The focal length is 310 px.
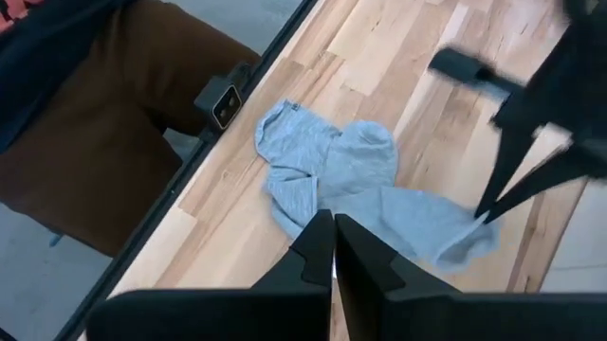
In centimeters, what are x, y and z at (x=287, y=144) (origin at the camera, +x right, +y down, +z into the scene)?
(-2.0, -3.3, 37.5)

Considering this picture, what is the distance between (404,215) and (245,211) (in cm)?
17.4

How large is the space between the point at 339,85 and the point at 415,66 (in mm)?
111

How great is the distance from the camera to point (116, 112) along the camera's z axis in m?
0.523

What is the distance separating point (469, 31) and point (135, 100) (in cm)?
55.9

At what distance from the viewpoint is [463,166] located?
0.370 metres

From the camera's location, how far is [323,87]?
408 millimetres

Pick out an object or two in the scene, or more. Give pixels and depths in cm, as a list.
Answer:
- table (264, 248): 33.8 cm

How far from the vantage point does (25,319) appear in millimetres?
957

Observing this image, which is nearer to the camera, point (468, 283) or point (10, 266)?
point (468, 283)

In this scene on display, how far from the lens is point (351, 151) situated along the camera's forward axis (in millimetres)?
365

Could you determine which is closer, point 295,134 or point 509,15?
point 295,134

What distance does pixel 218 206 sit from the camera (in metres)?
0.353

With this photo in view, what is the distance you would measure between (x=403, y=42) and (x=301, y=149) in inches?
8.85

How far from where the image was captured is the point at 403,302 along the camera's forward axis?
51mm

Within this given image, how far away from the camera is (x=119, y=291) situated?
0.322 m

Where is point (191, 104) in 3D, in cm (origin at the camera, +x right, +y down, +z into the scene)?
(-22.2, -13.2, 59.9)

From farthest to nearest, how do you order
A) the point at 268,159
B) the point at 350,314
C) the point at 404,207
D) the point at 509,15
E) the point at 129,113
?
the point at 129,113 → the point at 509,15 → the point at 268,159 → the point at 404,207 → the point at 350,314
